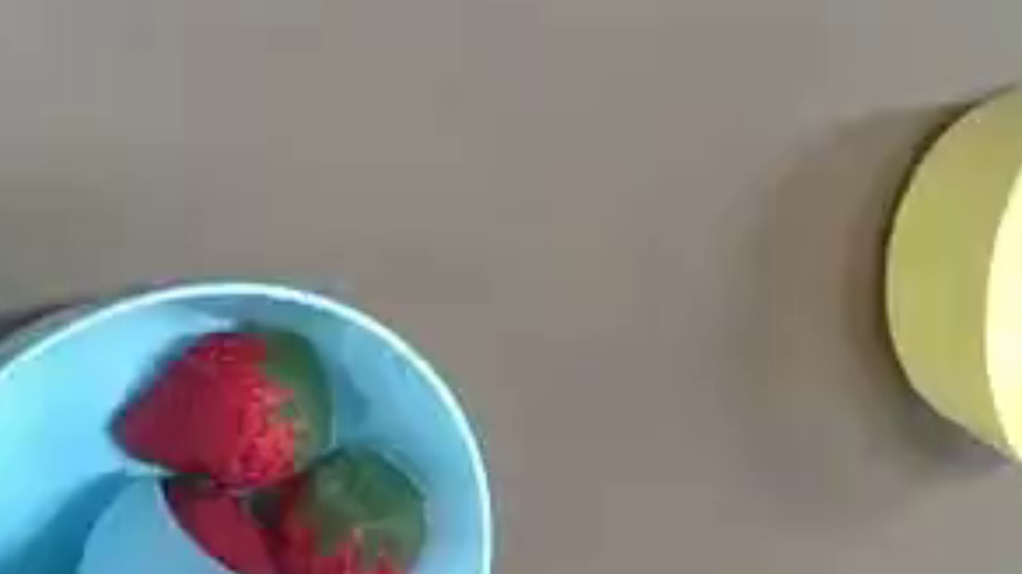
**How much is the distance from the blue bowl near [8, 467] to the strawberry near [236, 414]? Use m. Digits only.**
0.045

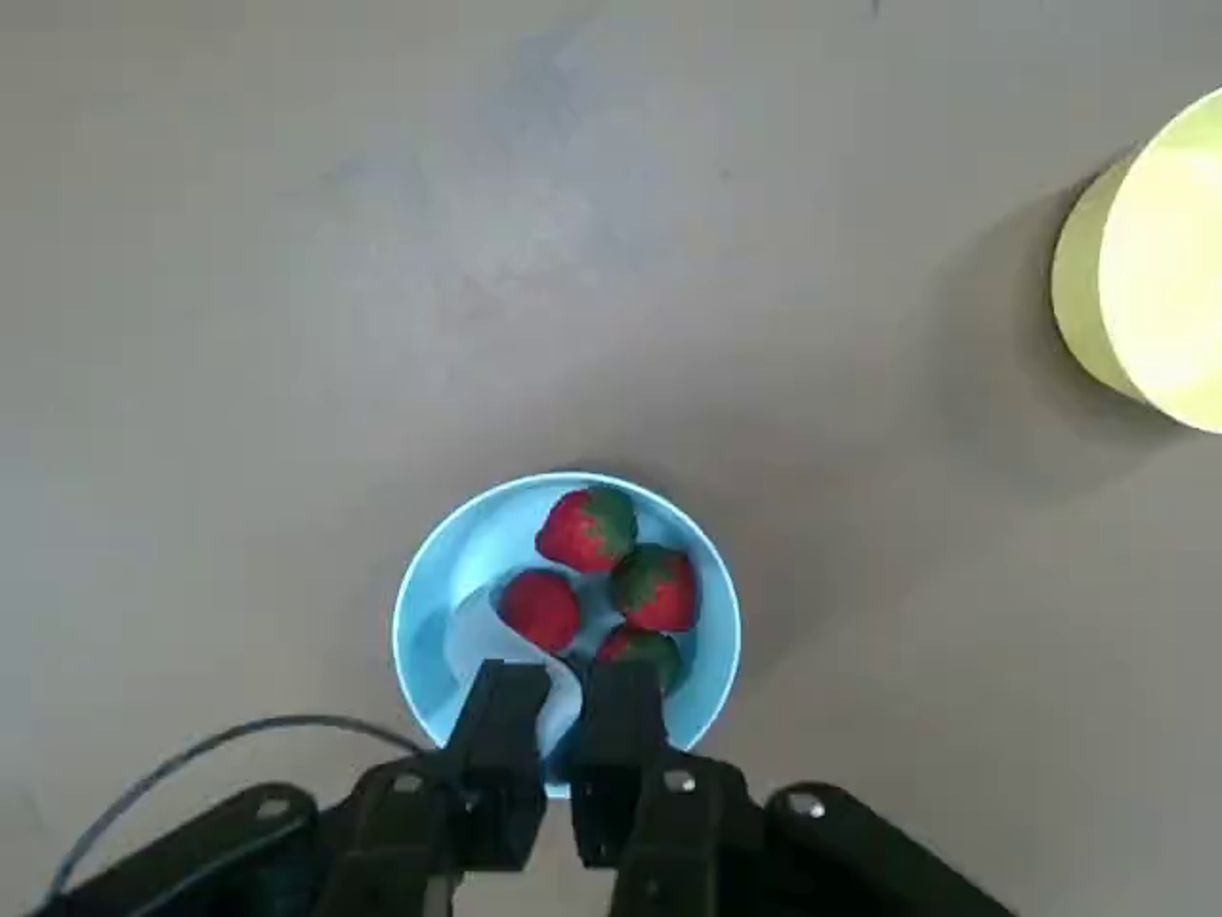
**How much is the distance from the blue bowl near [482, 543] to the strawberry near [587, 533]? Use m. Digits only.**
0.047

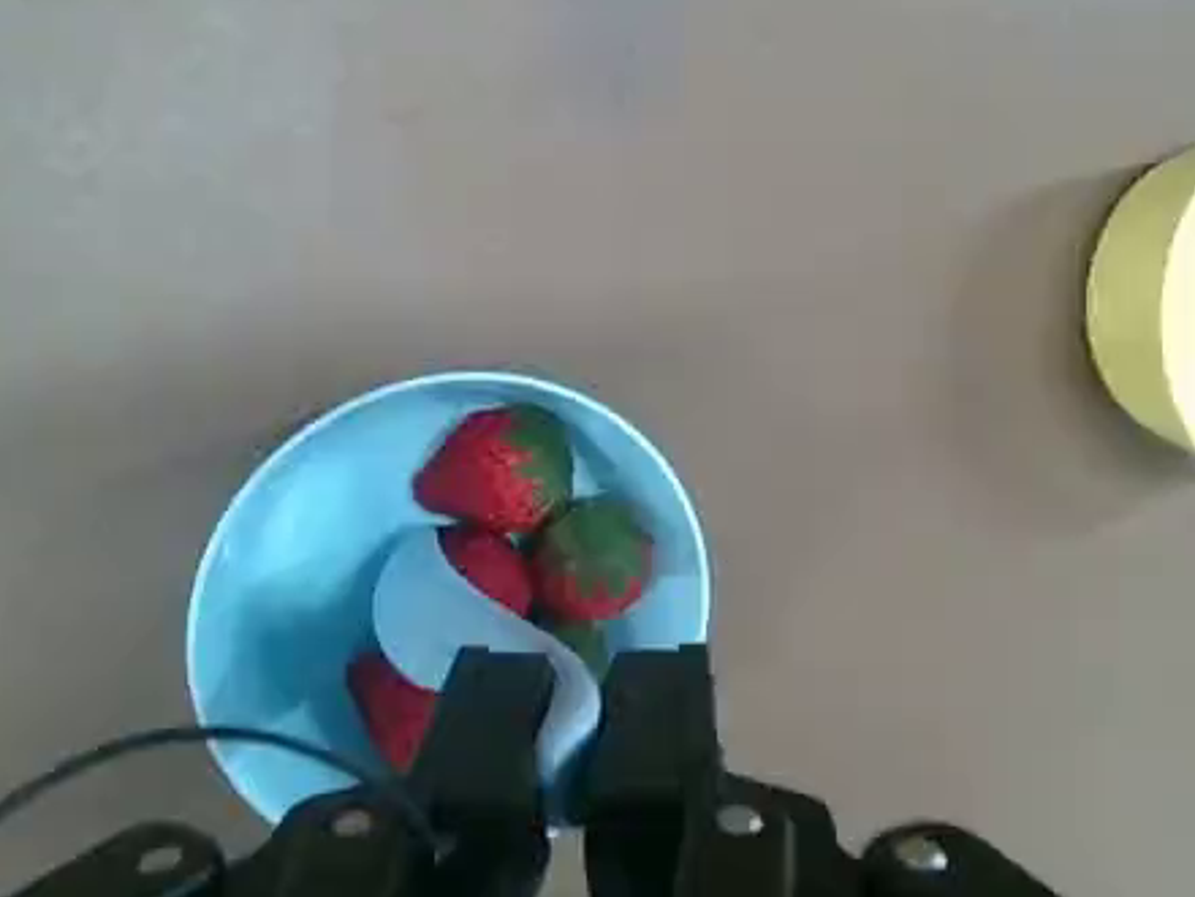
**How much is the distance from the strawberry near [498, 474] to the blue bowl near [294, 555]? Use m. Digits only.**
0.056

